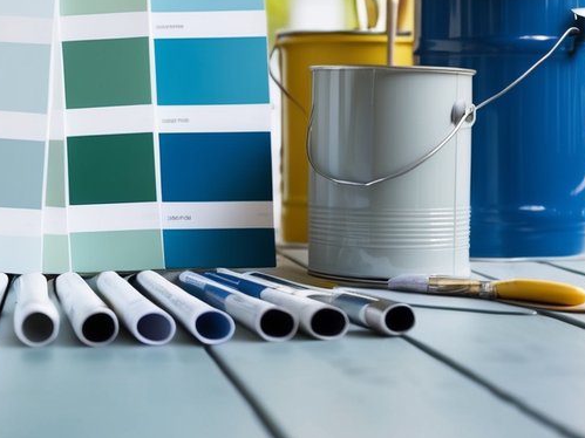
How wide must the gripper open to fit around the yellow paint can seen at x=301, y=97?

about 0.5ft

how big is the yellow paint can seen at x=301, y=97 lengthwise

about 0.8ft

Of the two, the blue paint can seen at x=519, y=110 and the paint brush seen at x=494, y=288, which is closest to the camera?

the paint brush

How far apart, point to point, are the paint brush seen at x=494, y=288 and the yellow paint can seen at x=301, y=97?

about 1.4ft

